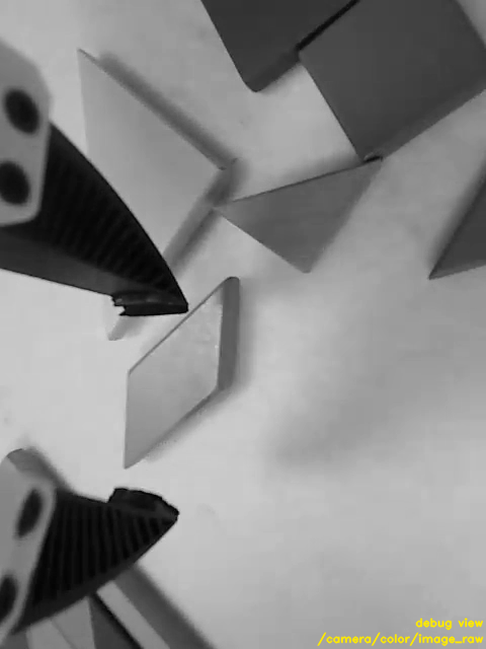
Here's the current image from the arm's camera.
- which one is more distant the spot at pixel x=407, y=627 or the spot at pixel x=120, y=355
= spot at pixel x=120, y=355
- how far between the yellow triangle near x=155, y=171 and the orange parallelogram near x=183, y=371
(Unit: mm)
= 67
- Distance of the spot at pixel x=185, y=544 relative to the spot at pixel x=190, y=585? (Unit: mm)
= 19
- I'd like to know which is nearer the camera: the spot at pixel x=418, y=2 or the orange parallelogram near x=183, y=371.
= spot at pixel x=418, y=2
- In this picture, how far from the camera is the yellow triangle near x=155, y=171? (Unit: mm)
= 149
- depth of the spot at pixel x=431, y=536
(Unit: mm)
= 133
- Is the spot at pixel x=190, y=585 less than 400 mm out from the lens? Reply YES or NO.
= YES
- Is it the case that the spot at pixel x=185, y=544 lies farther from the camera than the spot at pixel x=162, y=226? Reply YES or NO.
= YES
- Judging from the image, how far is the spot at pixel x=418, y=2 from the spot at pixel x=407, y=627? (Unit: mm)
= 174
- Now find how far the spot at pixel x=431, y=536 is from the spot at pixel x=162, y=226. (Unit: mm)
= 126
